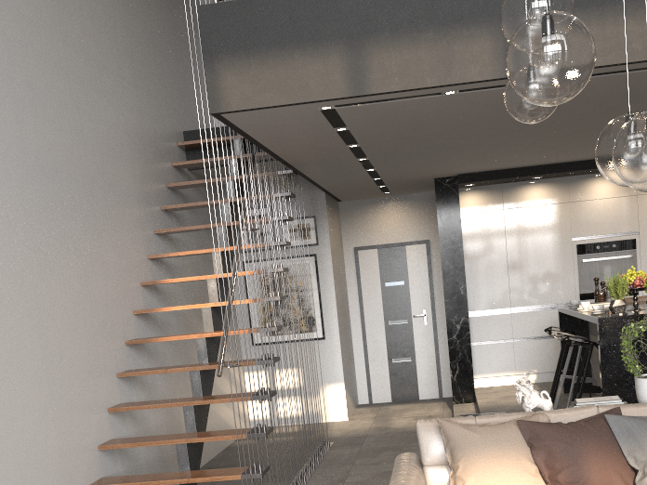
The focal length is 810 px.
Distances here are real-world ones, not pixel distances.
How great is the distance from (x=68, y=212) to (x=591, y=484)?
3.80m

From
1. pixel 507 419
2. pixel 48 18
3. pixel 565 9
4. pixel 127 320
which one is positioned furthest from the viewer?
pixel 127 320

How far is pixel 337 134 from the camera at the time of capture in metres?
5.99

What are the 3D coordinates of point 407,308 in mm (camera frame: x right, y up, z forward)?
(1087, -851, 10512)

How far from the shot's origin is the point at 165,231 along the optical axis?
23.7 ft

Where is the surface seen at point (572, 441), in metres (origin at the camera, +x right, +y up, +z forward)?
(1.23, -0.97, 3.86)

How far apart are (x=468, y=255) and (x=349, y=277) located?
1859 millimetres

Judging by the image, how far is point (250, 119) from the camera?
206 inches

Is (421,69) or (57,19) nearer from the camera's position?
(421,69)

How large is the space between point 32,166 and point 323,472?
3.38 meters

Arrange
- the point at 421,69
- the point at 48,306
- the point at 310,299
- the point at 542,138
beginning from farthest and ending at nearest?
the point at 310,299 → the point at 542,138 → the point at 48,306 → the point at 421,69

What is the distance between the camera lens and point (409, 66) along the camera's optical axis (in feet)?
15.8

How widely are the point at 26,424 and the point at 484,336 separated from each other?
587 centimetres

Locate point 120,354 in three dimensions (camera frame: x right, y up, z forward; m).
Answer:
(-1.52, -0.84, 6.13)

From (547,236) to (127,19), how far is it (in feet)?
16.1

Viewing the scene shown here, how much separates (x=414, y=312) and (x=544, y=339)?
1882mm

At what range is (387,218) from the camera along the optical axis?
34.8 ft

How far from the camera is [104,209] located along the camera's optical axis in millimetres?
6260

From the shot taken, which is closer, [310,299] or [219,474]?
[219,474]

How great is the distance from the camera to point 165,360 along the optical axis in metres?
7.06

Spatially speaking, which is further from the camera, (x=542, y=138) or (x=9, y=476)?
(x=542, y=138)

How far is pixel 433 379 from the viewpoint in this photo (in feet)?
34.2

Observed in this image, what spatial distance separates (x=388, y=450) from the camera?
7466 millimetres
